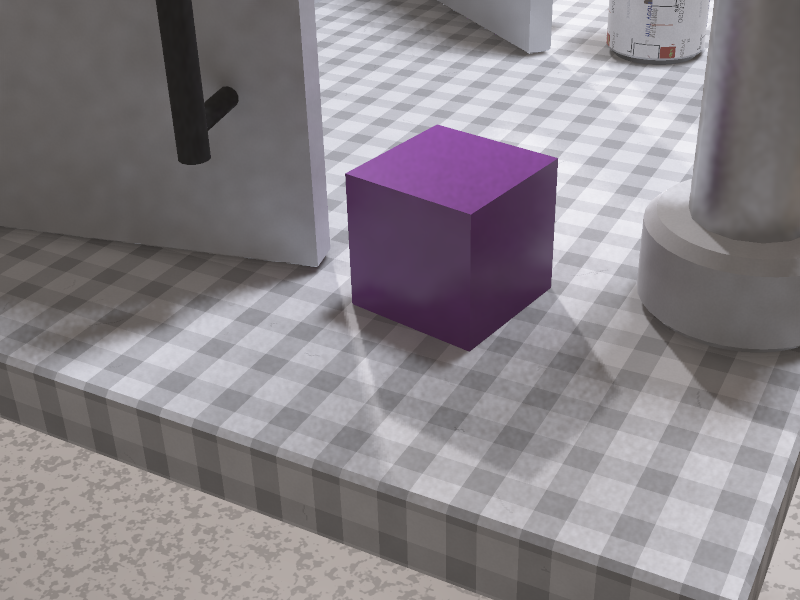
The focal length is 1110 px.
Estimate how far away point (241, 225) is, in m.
0.414
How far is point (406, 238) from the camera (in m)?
0.364
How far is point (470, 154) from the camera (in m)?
0.380
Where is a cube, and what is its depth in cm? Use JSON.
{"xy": [451, 233], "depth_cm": 35.0}
